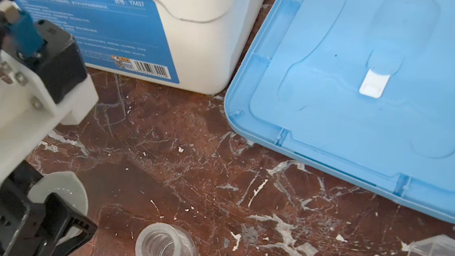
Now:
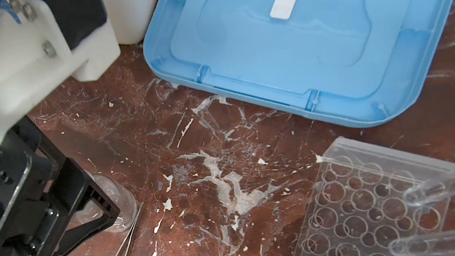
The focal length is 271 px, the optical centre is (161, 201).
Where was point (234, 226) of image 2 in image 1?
out of view
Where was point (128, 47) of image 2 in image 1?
[204, 96]
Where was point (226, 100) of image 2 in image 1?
[305, 167]
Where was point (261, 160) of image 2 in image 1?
[340, 237]
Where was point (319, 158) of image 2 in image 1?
[405, 246]
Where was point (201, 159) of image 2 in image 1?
[273, 223]
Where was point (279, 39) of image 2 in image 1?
[368, 116]
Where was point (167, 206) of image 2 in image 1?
out of view
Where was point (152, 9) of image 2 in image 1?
[235, 65]
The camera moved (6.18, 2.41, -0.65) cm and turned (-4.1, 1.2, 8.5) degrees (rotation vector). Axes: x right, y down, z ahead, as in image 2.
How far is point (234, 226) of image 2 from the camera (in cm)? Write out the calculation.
Same point in image 1: out of view, so can't triangulate
Depth ≈ 24.5 cm
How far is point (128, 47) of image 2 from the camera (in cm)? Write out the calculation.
Same point in image 1: (204, 96)
Lens distortion: small, but non-square pixels can throw off triangulation
Depth ≈ 31.0 cm
